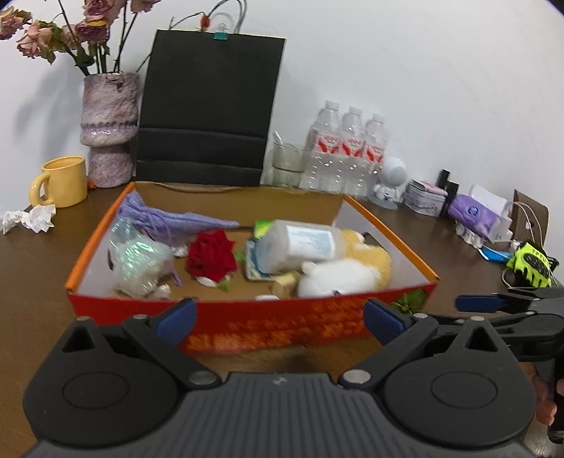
Input: Any idea how wide the red rose at (210,255) is? Answer in a sentence.
Output: The span of the red rose at (210,255) from edge to edge is 4.9 centimeters.
Input: What's the range from the camera to the red rose at (210,255)? Answer in a sentence.
Output: The red rose at (210,255) has a depth from the camera of 26.7 centimeters.
Input: Compare the depth of the lilac pouch at (465,209) and the yellow mug at (63,177); which is closer to the camera? Answer in a sentence.
Output: Between the lilac pouch at (465,209) and the yellow mug at (63,177), the lens is nearest to the yellow mug.
